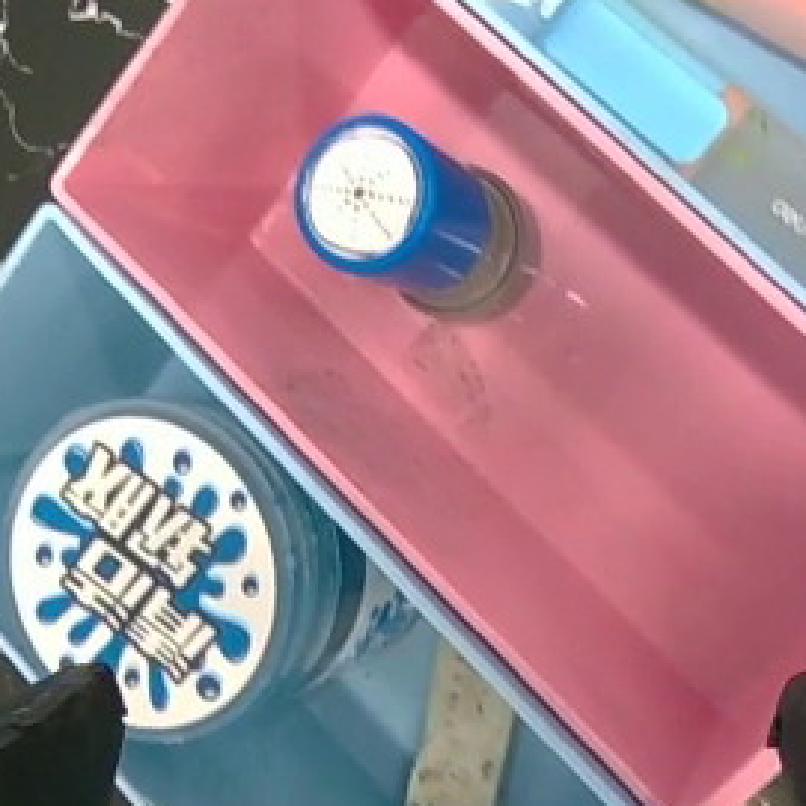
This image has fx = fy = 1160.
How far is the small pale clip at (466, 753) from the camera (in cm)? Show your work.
Real size: about 2.0 cm
Endpoints: (419, 743), (504, 761)
Apparent size = sqrt((504 - 419)^2 + (761 - 743)^2) = 87 px
Depth = focal length * real size / apparent size = 1160 * 2.0 / 87 = 26.7 cm
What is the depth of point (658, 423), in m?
0.253
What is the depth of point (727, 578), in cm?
25.1
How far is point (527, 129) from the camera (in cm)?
25.6
